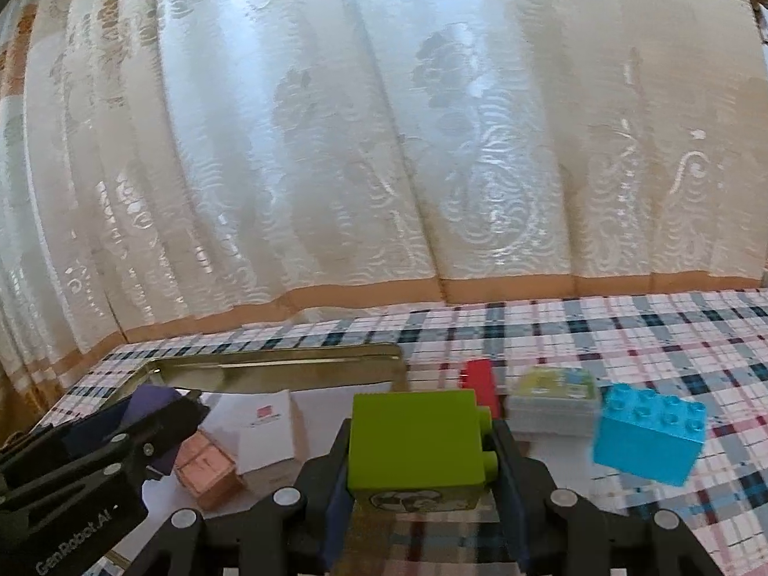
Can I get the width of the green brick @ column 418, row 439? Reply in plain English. roughly 3.7 cm
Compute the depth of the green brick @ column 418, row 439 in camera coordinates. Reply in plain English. Around 9.8 cm.
